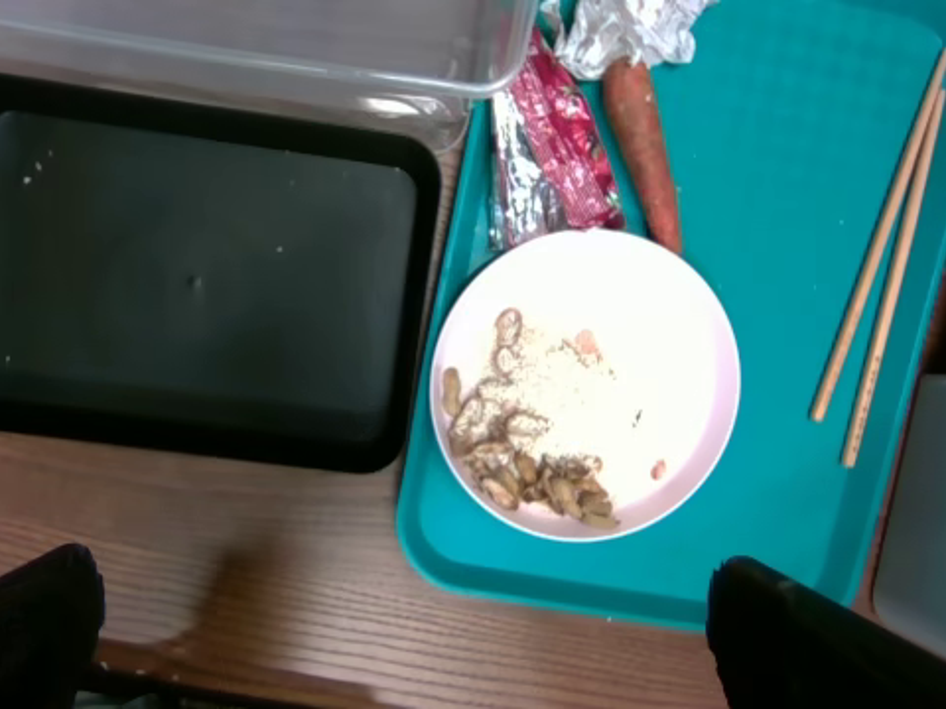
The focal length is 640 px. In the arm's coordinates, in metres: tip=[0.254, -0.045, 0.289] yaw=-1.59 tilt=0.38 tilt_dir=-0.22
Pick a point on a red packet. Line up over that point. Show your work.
Red packet: at (535, 136)
Where the gripper would land: (366, 371)
Error right in the image ~ 0.091 m
Error up in the image ~ 0.135 m
Image right, in the arm's axes = (cos(yaw), sin(yaw)) = (cos(-1.59), sin(-1.59)) = (-0.019, -1.000)
Image up, in the arm's axes = (-sin(yaw), cos(yaw)) = (1.000, -0.019)
Move = error right * image right + error up * image up = 0.091 * (-0.019, -1.000) + 0.135 * (1.000, -0.019) = (0.133, -0.094) m
Goal = tip + move = (0.254, -0.045) + (0.133, -0.094) = (0.387, -0.139) m
Distance to move = sqrt(0.133**2 + (-0.094)**2) = 0.163 m
Lined up to begin with (within 0.02 m)? 0.163 >= 0.02, so no
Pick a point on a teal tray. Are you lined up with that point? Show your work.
Teal tray: at (801, 532)
Where the gripper would land: (366, 371)
Error right in the image ~ 0.286 m
Error up in the image ~ -0.105 m
Image right, in the arm's axes = (cos(yaw), sin(yaw)) = (cos(-1.59), sin(-1.59)) = (-0.019, -1.000)
Image up, in the arm's axes = (-sin(yaw), cos(yaw)) = (1.000, -0.019)
Move = error right * image right + error up * image up = 0.286 * (-0.019, -1.000) + (-0.105) * (1.000, -0.019) = (-0.110, -0.284) m
Goal = tip + move = (0.254, -0.045) + (-0.110, -0.284) = (0.144, -0.329) m
Distance to move = sqrt((-0.110)**2 + (-0.284)**2) = 0.305 m
Lined up (within 0.02 m)? 0.305 >= 0.02, so no
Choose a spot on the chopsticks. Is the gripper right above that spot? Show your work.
Chopsticks: at (897, 258)
Where the gripper would land: (366, 371)
Error right in the image ~ 0.333 m
Error up in the image ~ 0.074 m
Image right, in the arm's axes = (cos(yaw), sin(yaw)) = (cos(-1.59), sin(-1.59)) = (-0.019, -1.000)
Image up, in the arm's axes = (-sin(yaw), cos(yaw)) = (1.000, -0.019)
Move = error right * image right + error up * image up = 0.333 * (-0.019, -1.000) + 0.074 * (1.000, -0.019) = (0.068, -0.334) m
Goal = tip + move = (0.254, -0.045) + (0.068, -0.334) = (0.322, -0.379) m
Distance to move = sqrt(0.068**2 + (-0.334)**2) = 0.341 m
Lined up (within 0.02 m)? 0.341 >= 0.02, so no
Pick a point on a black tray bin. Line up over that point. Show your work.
Black tray bin: at (188, 276)
Where the gripper would land: (366, 371)
Error right in the image ~ -0.106 m
Error up in the image ~ 0.056 m
Image right, in the arm's axes = (cos(yaw), sin(yaw)) = (cos(-1.59), sin(-1.59)) = (-0.019, -1.000)
Image up, in the arm's axes = (-sin(yaw), cos(yaw)) = (1.000, -0.019)
Move = error right * image right + error up * image up = -0.106 * (-0.019, -1.000) + 0.056 * (1.000, -0.019) = (0.058, 0.105) m
Goal = tip + move = (0.254, -0.045) + (0.058, 0.105) = (0.312, 0.060) m
Distance to move = sqrt(0.058**2 + 0.105**2) = 0.120 m
Lined up to begin with (within 0.02 m)? 0.120 >= 0.02, so no
